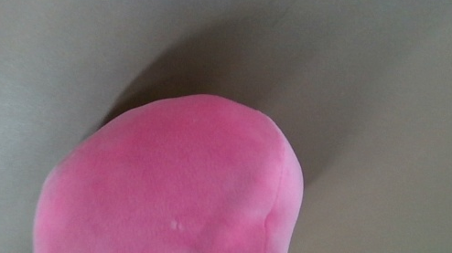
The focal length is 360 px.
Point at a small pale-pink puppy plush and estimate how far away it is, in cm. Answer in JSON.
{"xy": [186, 187], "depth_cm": 18.7}
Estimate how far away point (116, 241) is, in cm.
17.9
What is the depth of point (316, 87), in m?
0.247
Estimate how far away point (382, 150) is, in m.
0.278
